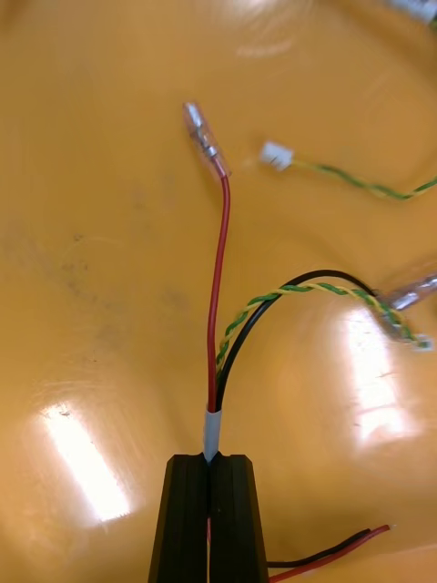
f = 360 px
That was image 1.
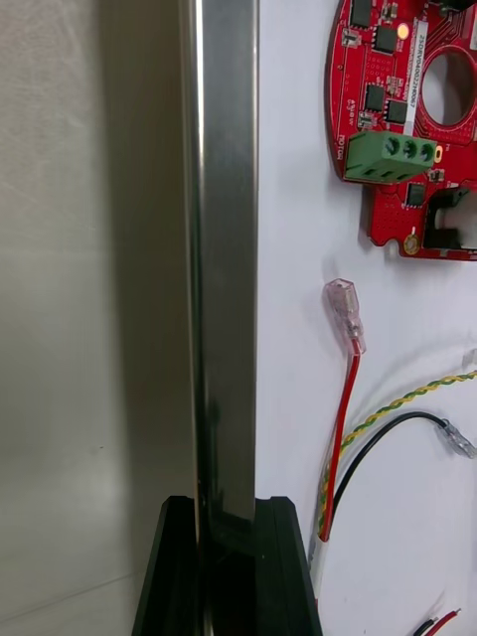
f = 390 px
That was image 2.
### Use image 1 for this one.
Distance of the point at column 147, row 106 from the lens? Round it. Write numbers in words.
Eleven centimetres.

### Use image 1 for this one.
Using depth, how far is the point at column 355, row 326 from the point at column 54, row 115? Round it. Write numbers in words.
Twelve centimetres.

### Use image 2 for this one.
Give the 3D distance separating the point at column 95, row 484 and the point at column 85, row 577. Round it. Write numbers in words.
Four centimetres.

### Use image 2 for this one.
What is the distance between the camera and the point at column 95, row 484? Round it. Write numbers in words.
Thirteen centimetres.

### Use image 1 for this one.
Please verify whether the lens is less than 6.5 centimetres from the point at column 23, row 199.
No.

